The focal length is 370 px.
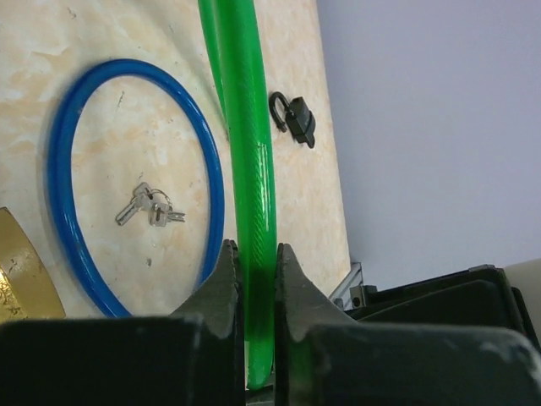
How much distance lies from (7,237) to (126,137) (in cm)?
11.7

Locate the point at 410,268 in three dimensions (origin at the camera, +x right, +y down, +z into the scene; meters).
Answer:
(0.315, 0.148, 0.828)

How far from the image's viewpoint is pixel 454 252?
78.6cm

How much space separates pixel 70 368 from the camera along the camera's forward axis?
0.037m

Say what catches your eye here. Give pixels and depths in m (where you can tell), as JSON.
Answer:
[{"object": "keys", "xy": [150, 205], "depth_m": 0.280}, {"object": "green cable lock", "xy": [248, 127]}, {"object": "blue cable lock", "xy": [61, 212]}]

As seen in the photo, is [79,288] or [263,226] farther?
[79,288]

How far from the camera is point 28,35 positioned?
8.05 inches

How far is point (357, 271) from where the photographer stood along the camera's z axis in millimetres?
859

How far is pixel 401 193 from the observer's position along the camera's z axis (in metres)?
0.820

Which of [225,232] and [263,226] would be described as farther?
[225,232]

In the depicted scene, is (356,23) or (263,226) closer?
(263,226)

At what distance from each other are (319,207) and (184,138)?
1.221 feet

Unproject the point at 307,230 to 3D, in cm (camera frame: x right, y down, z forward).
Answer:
(5.8, 4.4, 58.7)

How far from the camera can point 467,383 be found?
0.037 m

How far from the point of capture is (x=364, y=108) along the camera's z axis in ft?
2.741

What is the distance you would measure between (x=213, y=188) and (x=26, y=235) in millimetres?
180

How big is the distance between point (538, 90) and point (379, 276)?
490mm

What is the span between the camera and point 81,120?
0.231 m
